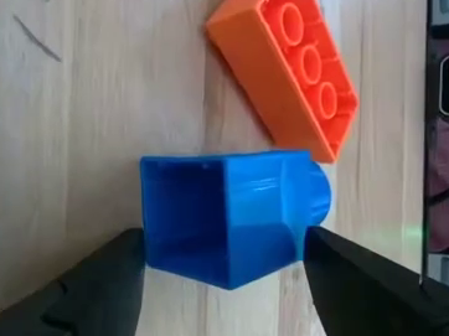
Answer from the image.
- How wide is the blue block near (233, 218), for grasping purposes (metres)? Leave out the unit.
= 0.031
